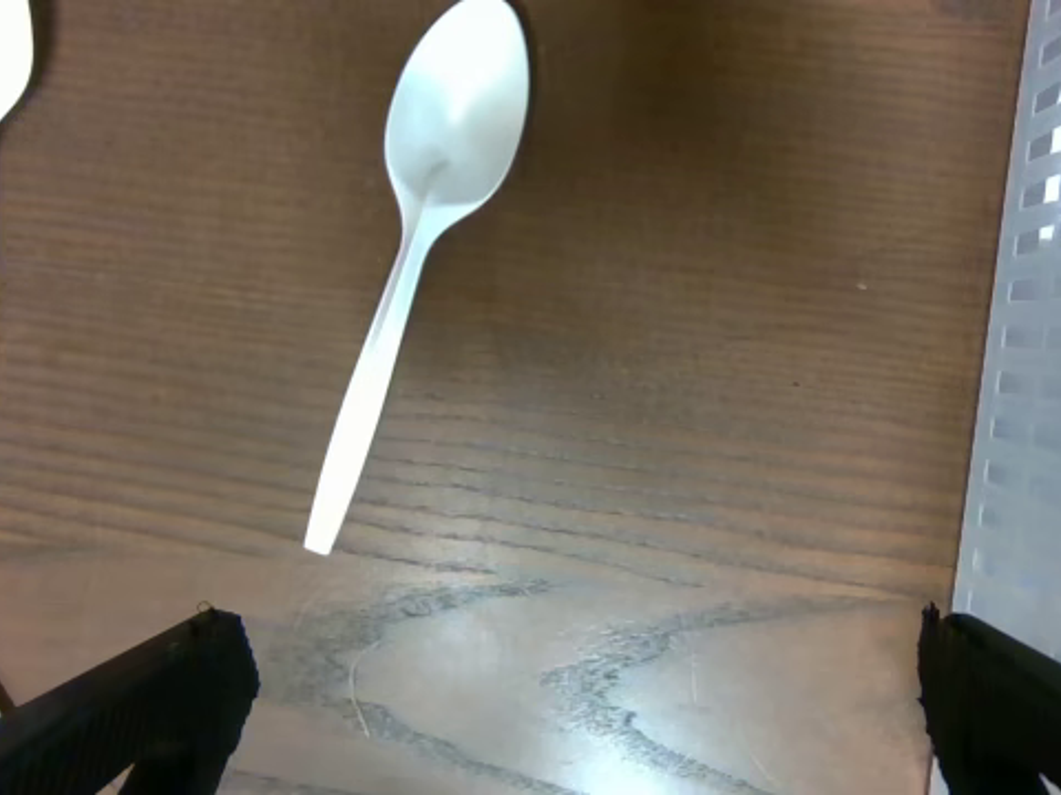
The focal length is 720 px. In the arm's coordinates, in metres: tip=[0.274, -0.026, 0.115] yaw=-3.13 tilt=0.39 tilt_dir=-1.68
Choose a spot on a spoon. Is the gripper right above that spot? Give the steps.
Spoon: pixel (463, 89)
Spot straight below the gripper: (553, 481)
Error right in the image ≈ -0.028 m
Error up in the image ≈ 0.114 m
Image right, in the arm's axes = (cos(yaw), sin(yaw)) = (cos(-3.13), sin(-3.13)) = (-1.000, -0.012)
Image up, in the arm's axes = (-sin(yaw), cos(yaw)) = (0.012, -1.000)
Move = error right · image right + error up · image up = -0.028 · (-1.000, -0.012) + 0.114 · (0.012, -1.000) = (0.029, -0.114) m
Goal = tip + move = (0.274, -0.026) + (0.029, -0.114) = (0.303, -0.140) m
Distance to move = √(0.029² + (-0.114)²) = 0.118 m
Lined up (within 0.02 m)? 0.118 ≥ 0.02, so no
